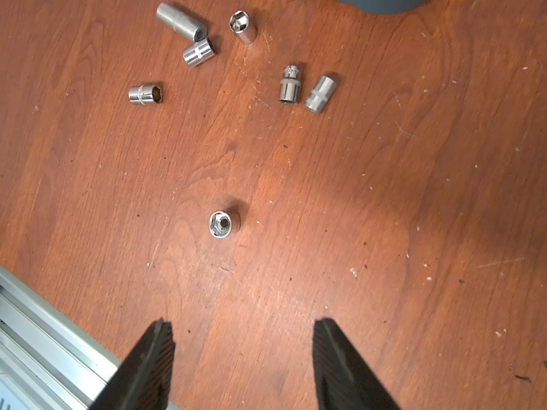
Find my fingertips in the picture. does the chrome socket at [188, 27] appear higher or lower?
higher

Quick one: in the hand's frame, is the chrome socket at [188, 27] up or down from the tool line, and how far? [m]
up: 0.07 metres

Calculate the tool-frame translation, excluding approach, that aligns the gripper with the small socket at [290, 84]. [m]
right: 0.03 metres, then up: 0.04 metres

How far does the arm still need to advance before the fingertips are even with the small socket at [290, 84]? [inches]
~7 inches

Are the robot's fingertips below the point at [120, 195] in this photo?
yes

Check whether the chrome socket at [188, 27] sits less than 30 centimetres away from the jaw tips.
yes

